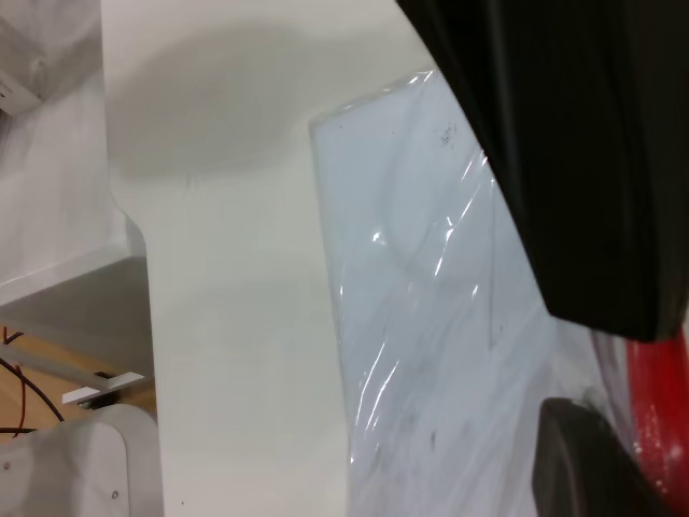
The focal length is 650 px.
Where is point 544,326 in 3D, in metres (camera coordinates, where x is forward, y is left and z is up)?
(0.302, -0.094, -0.029)

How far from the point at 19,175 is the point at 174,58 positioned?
69.8 cm

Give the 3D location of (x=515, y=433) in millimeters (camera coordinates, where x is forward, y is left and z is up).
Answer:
(290, -78, -75)

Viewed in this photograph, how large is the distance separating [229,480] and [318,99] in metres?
0.227

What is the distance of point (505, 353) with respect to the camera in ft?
0.999

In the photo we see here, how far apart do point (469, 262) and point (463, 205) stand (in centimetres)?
3.2

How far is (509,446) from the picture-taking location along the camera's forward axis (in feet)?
0.949

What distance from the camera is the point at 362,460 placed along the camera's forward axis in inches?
12.36

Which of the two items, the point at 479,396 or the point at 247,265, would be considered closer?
the point at 479,396

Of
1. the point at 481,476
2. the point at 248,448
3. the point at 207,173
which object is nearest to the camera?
the point at 481,476

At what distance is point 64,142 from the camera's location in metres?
1.030

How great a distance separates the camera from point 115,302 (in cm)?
100.8

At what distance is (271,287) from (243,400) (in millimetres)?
64

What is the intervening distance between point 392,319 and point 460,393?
51 millimetres

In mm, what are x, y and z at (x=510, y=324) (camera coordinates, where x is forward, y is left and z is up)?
(309, -81, -29)

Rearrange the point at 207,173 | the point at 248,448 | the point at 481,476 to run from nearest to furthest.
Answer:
the point at 481,476, the point at 248,448, the point at 207,173

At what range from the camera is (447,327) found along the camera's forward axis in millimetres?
321

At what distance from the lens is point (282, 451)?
1.084 feet

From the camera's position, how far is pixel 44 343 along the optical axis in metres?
1.220

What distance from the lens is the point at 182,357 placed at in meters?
0.373

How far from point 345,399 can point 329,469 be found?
34mm

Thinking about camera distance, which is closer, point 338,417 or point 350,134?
point 338,417
